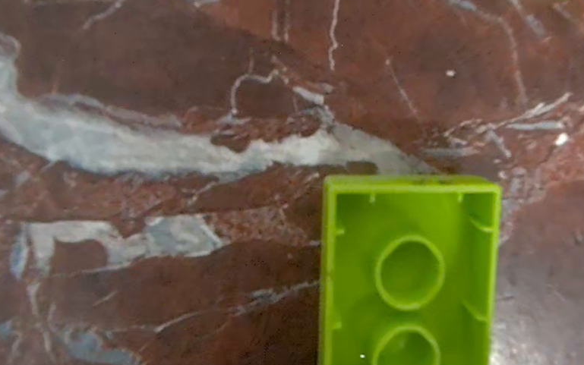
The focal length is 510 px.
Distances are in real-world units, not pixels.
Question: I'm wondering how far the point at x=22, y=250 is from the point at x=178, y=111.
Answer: 0.036 m

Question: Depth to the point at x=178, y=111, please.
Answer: 0.098 m

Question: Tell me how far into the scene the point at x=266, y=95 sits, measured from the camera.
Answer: 0.098 m

